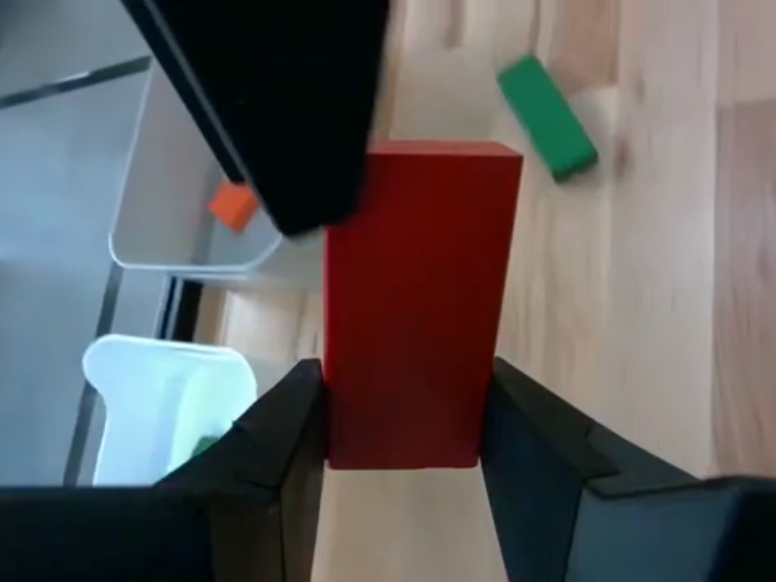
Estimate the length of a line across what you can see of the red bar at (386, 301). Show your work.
True span ≈ 2.9 cm
Opposite edges: (323, 292), (498, 317)
Span in pixels = √((498 - 323)² + (317 - 292)²) = 177 px
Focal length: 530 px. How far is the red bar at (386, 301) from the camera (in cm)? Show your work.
Distance from the camera = focal length × true span / span in pixels = 530 × 2.9 / 177 = 8.7 cm
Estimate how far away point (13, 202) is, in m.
2.225
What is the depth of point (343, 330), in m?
0.087
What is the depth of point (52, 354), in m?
1.835
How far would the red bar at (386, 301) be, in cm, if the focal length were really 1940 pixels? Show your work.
Distance from the camera = focal length × true span / span in pixels = 1940 × 2.9 / 177 = 31.8 cm
